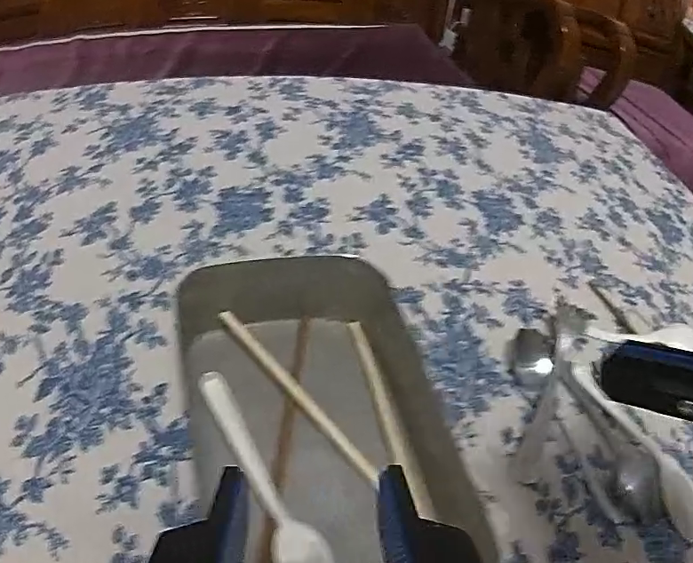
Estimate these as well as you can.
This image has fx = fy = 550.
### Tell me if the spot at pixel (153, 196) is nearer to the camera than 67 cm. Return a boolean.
true

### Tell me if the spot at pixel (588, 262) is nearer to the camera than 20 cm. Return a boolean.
false

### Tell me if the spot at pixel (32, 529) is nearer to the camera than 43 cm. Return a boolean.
true

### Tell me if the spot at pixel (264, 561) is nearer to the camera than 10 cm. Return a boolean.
false

